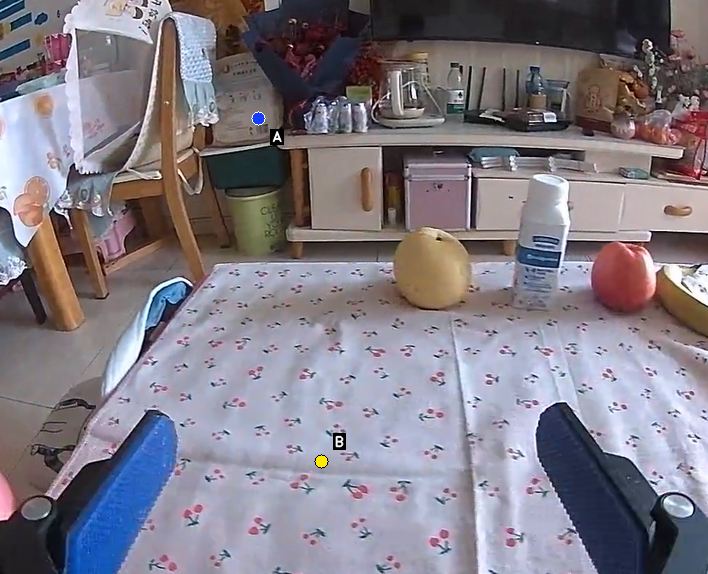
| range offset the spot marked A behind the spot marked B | 1.22 m |
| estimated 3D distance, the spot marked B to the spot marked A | 1.46 m |
